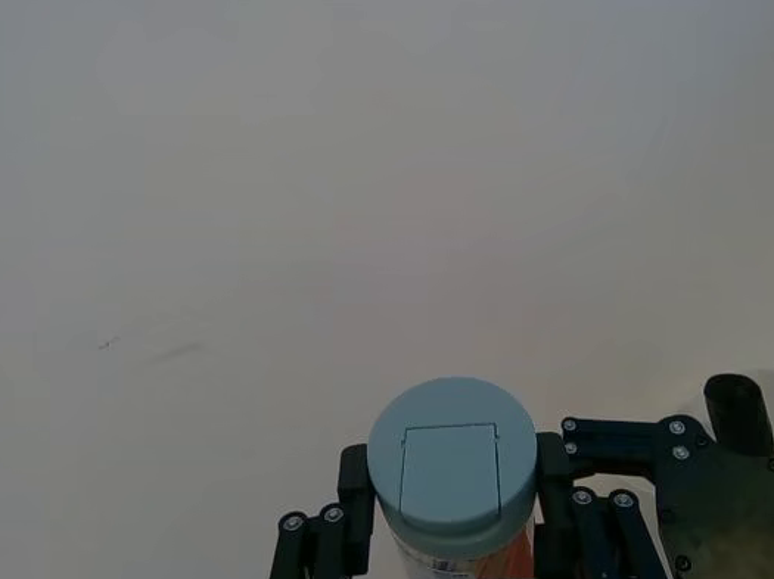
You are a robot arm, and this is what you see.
Ignore everything else; how wide is the grey-blue lid? Roughly is fine.
2 inches
Give me the depth of the grey-blue lid. Roughly is fine.
7 inches
